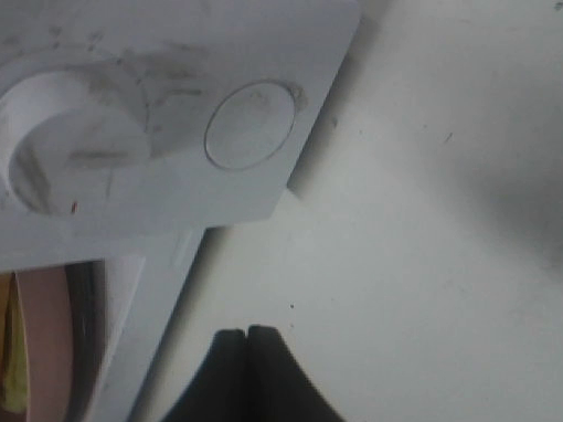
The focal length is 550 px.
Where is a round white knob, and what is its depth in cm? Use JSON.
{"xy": [64, 126], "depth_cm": 12.8}
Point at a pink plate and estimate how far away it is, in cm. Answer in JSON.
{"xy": [35, 291], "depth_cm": 29.0}
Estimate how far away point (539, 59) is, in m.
0.152
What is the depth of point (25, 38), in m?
0.127
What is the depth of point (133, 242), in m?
0.193
